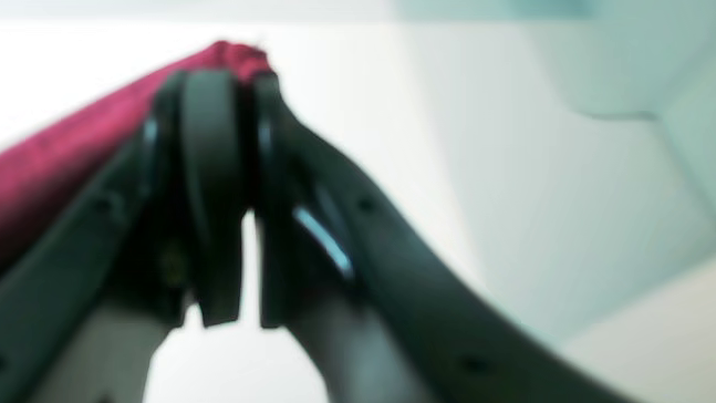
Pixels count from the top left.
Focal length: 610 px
[request] With the surface at (366, 250) as zero, what's the depth of the surface at (520, 62)? [centimetres] Format: JSON
[reply] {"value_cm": 41.8}
[request] Depth order question: does the surface at (659, 78) come after the surface at (226, 342) going away from the camera? Format: JSON
[reply] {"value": true}
[request] What depth does the camera see the surface at (551, 290) at? [centimetres] Format: JSON
[reply] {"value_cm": 39.4}
[request] Camera-to-surface at (448, 92) range? [centimetres] Format: JSON
[reply] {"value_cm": 46.6}
